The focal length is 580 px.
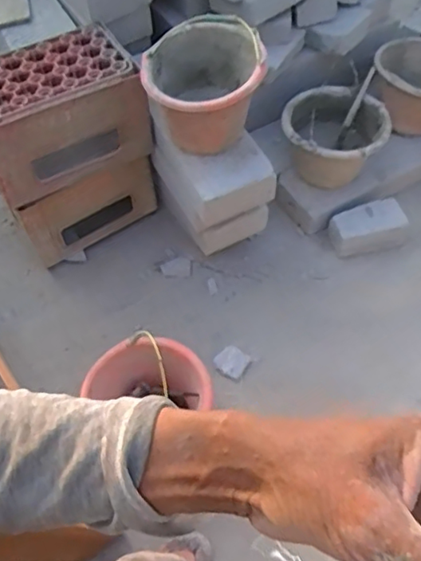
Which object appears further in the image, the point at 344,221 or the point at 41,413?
the point at 344,221

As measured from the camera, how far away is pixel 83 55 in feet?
4.860

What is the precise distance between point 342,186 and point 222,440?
1634 millimetres

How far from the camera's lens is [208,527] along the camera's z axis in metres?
1.369

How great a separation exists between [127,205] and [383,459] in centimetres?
159.2

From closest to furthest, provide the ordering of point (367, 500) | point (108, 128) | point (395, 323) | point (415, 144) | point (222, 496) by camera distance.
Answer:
point (367, 500) → point (222, 496) → point (108, 128) → point (395, 323) → point (415, 144)

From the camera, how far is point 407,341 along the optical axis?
1.636 m

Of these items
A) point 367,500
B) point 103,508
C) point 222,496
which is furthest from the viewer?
point 103,508

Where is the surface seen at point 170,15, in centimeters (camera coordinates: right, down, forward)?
(-12.1, -80.8, 170.1)

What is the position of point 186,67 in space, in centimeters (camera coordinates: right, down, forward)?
(-6.0, -54.7, 144.3)

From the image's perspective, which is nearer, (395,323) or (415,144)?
(395,323)

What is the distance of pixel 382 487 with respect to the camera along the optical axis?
0.258 meters

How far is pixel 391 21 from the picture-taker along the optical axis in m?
1.950

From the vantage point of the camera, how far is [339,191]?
6.012 feet

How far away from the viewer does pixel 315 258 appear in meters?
1.770

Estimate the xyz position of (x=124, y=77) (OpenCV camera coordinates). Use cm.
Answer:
(-21.3, -50.6, 139.4)

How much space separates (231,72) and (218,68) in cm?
3.8

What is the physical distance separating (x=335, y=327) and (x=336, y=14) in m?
0.986

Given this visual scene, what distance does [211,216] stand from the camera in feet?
4.973

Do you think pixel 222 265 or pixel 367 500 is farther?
pixel 222 265

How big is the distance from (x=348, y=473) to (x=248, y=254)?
61.92 inches

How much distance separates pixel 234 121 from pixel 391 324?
2.391ft

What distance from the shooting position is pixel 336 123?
1.760 meters
